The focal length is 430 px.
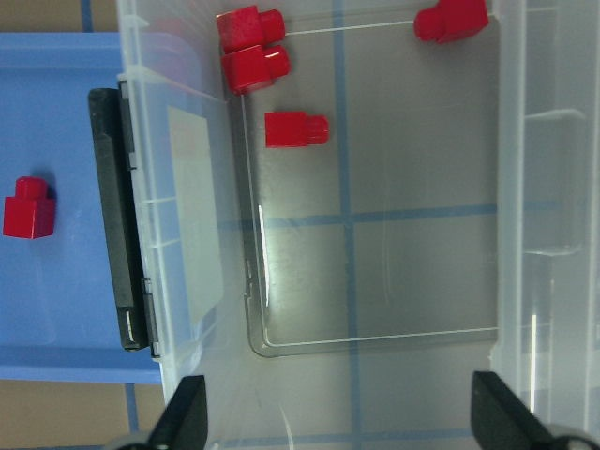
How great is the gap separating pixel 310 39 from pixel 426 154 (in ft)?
0.51

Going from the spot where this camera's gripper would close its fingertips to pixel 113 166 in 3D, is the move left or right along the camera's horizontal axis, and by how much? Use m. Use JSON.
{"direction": "left", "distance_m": 0.127}

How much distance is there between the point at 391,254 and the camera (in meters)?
0.44

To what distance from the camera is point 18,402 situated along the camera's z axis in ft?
1.53

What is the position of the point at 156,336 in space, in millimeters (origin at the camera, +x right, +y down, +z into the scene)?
(-94, 71, 274)

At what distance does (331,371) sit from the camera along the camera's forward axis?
45.3 cm

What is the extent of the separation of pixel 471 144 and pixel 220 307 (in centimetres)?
28.1

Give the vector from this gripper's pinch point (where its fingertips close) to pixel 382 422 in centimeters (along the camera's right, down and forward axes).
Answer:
(7.1, 15.1, 29.8)

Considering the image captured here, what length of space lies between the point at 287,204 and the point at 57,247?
0.24 metres

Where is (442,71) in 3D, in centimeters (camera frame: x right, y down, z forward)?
(13.1, -14.5, 41.2)

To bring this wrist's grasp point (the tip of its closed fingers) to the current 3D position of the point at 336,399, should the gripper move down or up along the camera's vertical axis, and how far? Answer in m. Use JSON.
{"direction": "down", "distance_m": 0.126}

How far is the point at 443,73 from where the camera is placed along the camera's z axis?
412 mm

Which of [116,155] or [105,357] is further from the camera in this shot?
[105,357]

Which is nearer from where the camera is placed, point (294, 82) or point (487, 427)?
point (487, 427)

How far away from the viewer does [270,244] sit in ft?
1.43

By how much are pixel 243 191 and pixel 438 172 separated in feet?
0.63

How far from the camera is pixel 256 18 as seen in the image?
382 mm

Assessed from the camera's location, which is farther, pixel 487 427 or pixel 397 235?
pixel 397 235

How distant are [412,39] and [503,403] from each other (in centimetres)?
36.7

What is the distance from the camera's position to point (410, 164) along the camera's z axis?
1.394 feet

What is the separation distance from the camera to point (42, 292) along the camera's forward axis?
1.474 feet

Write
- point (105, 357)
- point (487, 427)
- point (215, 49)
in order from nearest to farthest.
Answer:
point (487, 427) < point (215, 49) < point (105, 357)

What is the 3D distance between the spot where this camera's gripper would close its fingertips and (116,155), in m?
0.19

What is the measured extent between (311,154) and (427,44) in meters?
0.15

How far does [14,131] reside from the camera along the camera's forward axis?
16.94 inches

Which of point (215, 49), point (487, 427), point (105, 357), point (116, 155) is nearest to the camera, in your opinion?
point (487, 427)

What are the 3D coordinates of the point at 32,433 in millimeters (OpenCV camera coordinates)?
(-298, 230, 472)
